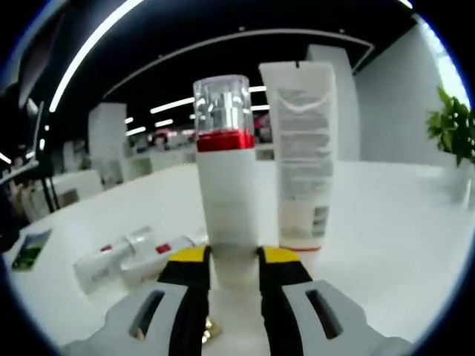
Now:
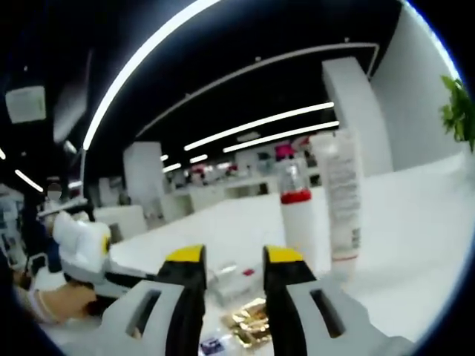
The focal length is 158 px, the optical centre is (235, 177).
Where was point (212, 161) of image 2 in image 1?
[177, 126]
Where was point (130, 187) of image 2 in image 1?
[93, 150]
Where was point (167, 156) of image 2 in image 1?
[132, 119]
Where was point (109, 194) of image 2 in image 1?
[72, 159]
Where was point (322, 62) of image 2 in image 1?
[309, 45]
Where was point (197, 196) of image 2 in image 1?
[156, 160]
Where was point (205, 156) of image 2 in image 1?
[171, 120]
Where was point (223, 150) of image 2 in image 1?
[190, 117]
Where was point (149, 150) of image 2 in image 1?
[115, 112]
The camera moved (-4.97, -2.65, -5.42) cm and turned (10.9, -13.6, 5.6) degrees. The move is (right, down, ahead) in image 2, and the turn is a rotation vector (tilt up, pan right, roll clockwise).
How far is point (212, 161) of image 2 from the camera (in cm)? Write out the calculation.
Same point in image 1: (177, 126)
Lens distortion: too large to triangulate
Estimated depth ~ 567.6 cm
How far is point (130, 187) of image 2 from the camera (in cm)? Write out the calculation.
Same point in image 1: (93, 150)
Lens distortion: too large to triangulate
Estimated depth ~ 396.6 cm
